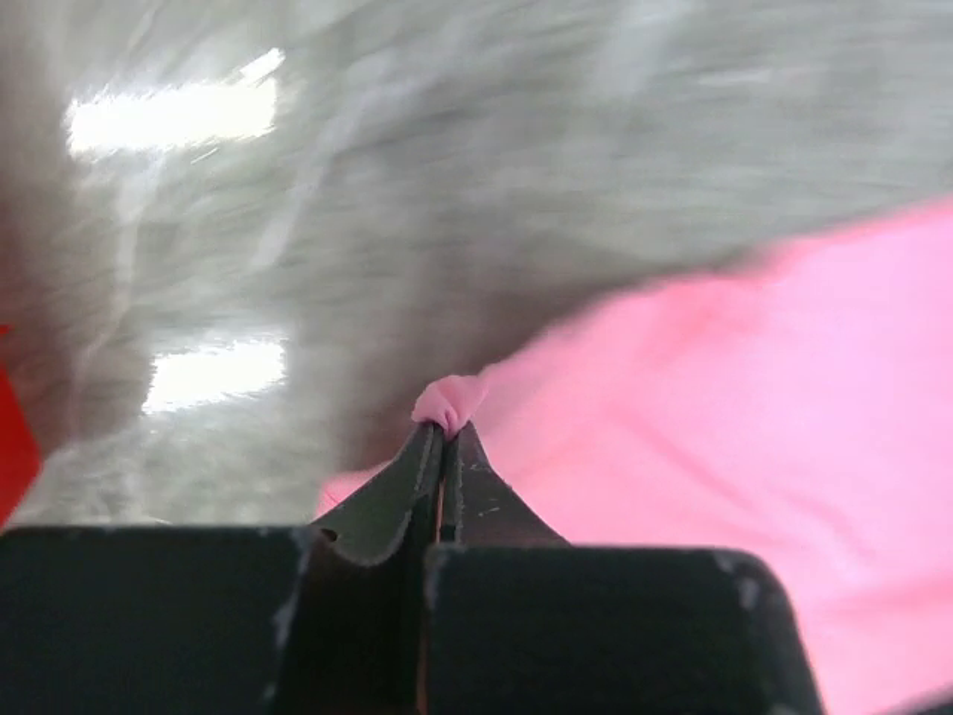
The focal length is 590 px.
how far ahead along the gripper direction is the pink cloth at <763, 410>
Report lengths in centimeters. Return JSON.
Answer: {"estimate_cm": 8.6}
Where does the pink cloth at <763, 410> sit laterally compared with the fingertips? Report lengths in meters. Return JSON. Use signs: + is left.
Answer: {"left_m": -0.149}
